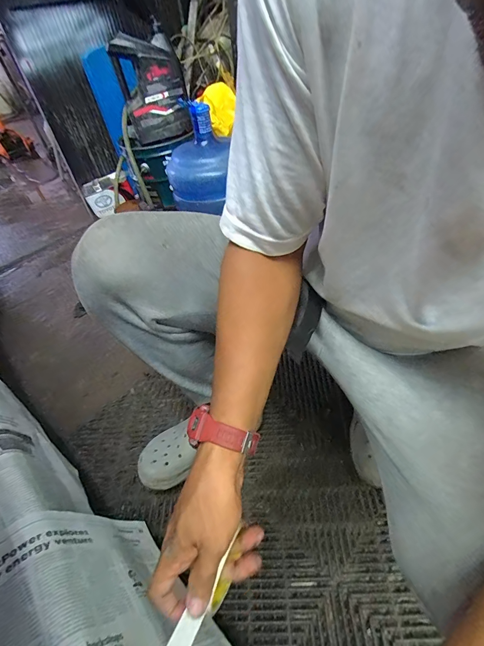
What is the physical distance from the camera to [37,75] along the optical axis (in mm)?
1152

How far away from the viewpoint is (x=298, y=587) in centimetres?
52.6

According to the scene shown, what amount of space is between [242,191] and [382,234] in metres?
0.131

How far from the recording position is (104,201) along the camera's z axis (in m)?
1.260

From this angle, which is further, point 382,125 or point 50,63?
point 50,63

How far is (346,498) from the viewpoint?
60.7 centimetres

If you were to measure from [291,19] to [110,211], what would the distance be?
125.7 cm

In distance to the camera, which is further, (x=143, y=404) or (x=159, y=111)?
(x=159, y=111)

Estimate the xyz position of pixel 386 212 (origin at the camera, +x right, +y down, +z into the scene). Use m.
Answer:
(0.112, -0.085, 0.248)

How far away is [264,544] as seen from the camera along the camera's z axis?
22.25 inches

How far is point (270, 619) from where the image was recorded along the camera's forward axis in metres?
0.500

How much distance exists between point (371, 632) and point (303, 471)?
248mm

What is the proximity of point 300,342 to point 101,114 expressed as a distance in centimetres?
152.4

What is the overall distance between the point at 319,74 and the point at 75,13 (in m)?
1.538

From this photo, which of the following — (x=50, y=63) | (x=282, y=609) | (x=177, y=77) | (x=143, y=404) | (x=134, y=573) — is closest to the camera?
(x=134, y=573)

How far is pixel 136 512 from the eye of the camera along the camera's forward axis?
0.633m

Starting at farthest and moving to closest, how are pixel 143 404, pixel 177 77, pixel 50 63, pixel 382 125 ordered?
pixel 50 63 > pixel 177 77 > pixel 143 404 > pixel 382 125

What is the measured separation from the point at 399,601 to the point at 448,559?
35.2 centimetres

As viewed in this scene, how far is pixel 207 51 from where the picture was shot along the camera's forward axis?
4.368 feet

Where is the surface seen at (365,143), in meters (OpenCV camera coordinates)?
(0.083, -0.121, 0.216)

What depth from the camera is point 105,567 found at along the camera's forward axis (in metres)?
0.396

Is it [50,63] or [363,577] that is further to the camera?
[50,63]

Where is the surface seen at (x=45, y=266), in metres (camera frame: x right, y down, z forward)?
(-0.837, -0.240, 1.367)
